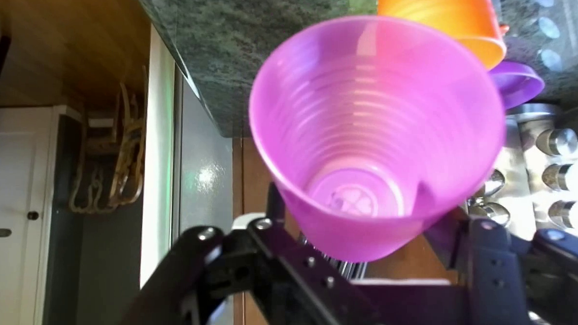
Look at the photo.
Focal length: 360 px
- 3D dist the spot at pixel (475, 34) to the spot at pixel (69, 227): 372 centimetres.
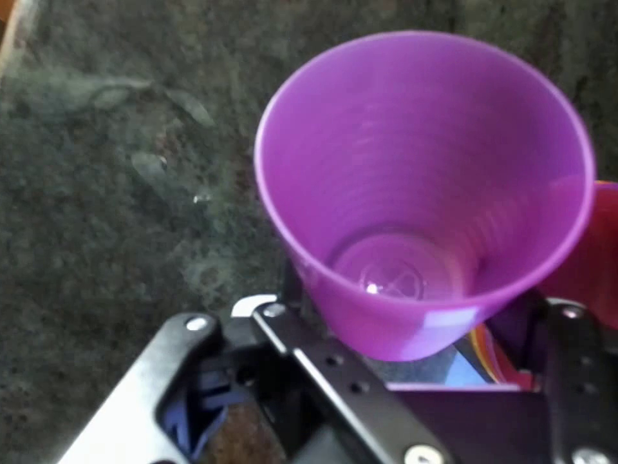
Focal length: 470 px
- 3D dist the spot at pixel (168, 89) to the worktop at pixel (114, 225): 7 centimetres.
